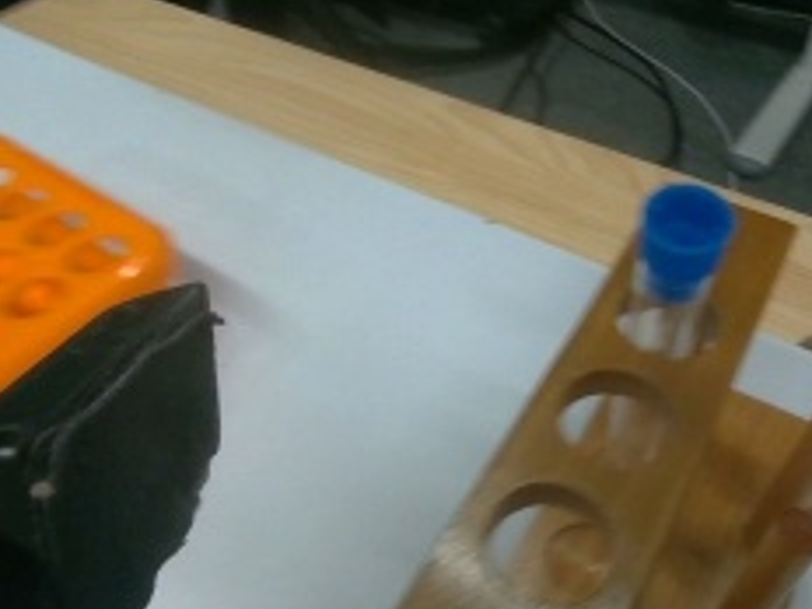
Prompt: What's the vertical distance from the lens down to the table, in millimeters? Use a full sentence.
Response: The lens's height over the table is 213 mm.

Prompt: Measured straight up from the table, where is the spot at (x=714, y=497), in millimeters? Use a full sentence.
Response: Relative to the table, the height of the spot at (x=714, y=497) is 16 mm.

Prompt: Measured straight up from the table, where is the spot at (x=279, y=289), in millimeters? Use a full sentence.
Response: Measured up from the table, the spot at (x=279, y=289) is at 0 mm.

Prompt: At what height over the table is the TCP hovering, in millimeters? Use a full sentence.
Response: To bring its tips level with the table, the hand must descend 127 mm.

